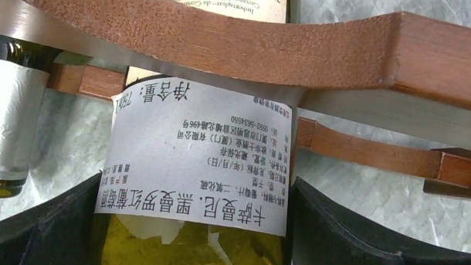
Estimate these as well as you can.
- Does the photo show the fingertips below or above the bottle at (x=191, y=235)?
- Above
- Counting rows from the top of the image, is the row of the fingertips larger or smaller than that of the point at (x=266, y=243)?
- Smaller
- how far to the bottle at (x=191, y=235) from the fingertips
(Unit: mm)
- About 56 mm
